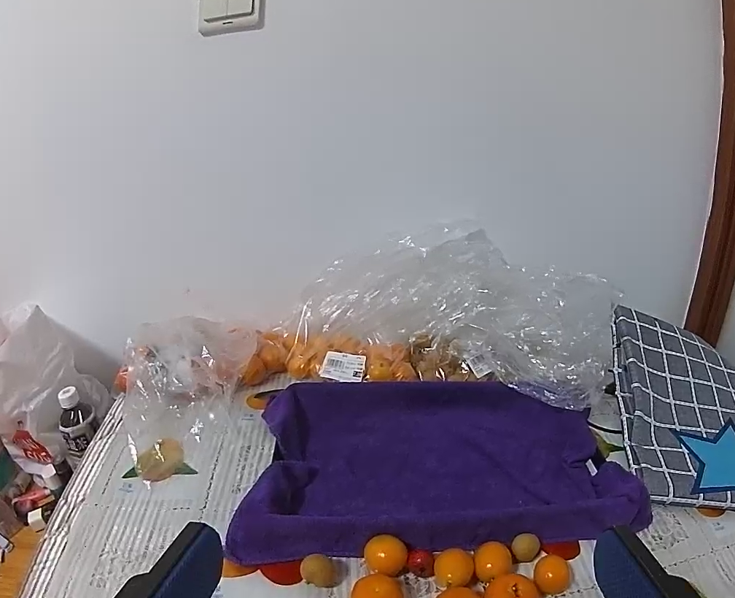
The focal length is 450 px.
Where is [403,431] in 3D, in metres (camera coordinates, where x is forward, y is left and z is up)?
(0.480, -0.039, -0.146)

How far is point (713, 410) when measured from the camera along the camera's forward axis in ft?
1.472

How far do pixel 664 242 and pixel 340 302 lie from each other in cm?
55.6

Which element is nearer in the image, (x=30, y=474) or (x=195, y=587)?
(x=195, y=587)

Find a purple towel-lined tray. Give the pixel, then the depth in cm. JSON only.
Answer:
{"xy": [432, 469], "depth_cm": 41.9}

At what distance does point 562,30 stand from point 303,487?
69.4 centimetres

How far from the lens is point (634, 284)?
0.679 metres

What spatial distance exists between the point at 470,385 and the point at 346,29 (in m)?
0.500

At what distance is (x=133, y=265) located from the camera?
63.1cm

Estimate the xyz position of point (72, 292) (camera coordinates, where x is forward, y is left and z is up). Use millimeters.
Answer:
(636, 492, 39)

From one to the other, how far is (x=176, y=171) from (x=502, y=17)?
1.649 ft

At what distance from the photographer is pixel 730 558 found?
273 millimetres

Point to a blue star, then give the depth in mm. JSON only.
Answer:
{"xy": [730, 464], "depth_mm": 368}

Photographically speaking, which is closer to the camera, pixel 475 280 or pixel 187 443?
pixel 187 443

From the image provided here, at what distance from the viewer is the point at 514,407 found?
49.8 cm

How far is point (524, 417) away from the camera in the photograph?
0.488 meters

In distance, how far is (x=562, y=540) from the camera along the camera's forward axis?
1.071 ft

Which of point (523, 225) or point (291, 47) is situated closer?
point (291, 47)

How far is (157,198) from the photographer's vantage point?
601 mm
